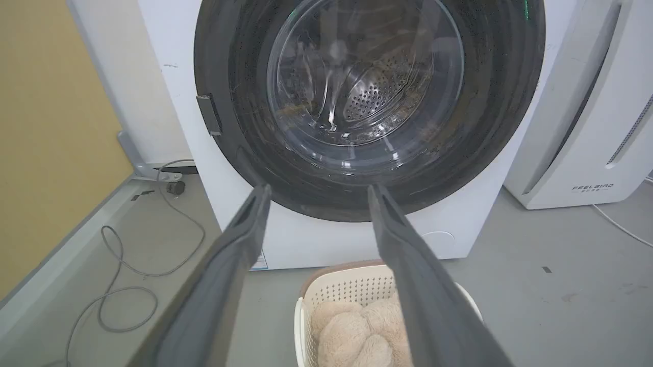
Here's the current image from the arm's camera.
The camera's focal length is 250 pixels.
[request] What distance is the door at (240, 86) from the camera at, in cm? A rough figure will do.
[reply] about 38 cm
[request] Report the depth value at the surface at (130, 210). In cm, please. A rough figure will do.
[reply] about 95 cm
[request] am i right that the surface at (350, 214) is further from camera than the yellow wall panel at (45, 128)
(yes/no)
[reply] no
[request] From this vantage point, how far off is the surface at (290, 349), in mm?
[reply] about 529 mm
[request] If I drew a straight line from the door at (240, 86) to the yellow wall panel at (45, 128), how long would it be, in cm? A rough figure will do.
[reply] about 74 cm
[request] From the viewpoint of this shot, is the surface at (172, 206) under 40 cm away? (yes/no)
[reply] no
